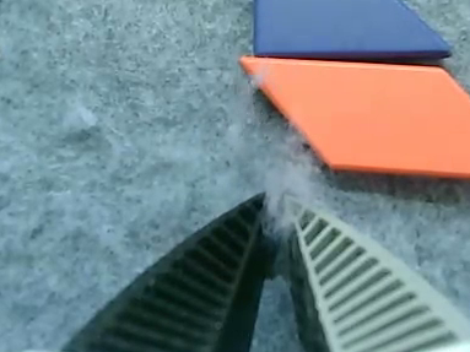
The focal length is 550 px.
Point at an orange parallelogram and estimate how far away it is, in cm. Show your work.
Location: (393, 120)
Edges: (388, 173), (395, 64)
Apparent size = √((395 − 388)² + (173 − 64)²) = 109 px
Physical size ≈ 2.5 cm
Depth = focal length × physical size / apparent size = 550 × 2.5 / 109 = 12.6 cm
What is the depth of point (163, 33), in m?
0.140
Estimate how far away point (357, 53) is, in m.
0.129
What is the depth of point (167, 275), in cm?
9.9
